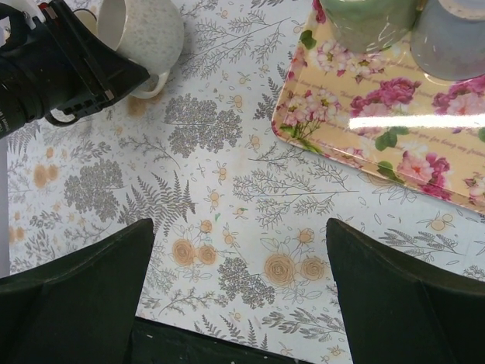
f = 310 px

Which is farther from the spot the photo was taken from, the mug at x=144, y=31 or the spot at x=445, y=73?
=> Ranking the mug at x=144, y=31 and the spot at x=445, y=73 by depth, the farther comes out as the mug at x=144, y=31.
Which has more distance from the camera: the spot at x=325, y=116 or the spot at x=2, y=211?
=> Comparing how far the spot at x=2, y=211 and the spot at x=325, y=116 are from the camera, the farther is the spot at x=2, y=211.
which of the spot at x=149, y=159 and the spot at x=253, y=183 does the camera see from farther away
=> For the spot at x=149, y=159 versus the spot at x=253, y=183, the deeper object is the spot at x=149, y=159.
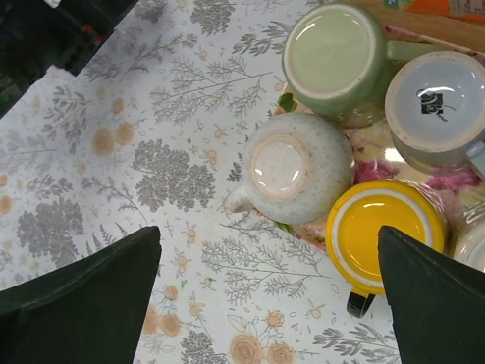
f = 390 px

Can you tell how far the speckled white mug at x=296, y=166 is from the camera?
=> The speckled white mug at x=296, y=166 appears at a camera distance of 296mm.
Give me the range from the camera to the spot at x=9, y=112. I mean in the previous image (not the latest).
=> The spot at x=9, y=112 lies at roughly 245mm from the camera.
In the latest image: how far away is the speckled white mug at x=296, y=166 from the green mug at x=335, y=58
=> Straight-line distance, the green mug at x=335, y=58 to the speckled white mug at x=296, y=166: 85mm.
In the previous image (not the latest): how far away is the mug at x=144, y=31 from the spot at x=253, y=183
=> As the crow flies, the spot at x=253, y=183 to the mug at x=144, y=31 is 217mm.
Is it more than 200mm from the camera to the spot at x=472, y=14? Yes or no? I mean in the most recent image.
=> yes
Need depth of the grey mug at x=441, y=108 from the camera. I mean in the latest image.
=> The camera is separated from the grey mug at x=441, y=108 by 243mm.
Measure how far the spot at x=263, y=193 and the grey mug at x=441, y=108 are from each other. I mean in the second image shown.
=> Between the spot at x=263, y=193 and the grey mug at x=441, y=108, the distance is 144mm.
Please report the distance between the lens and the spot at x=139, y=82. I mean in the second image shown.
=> The image puts the spot at x=139, y=82 at a depth of 501mm.
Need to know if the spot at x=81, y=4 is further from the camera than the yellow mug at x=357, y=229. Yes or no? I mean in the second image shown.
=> yes
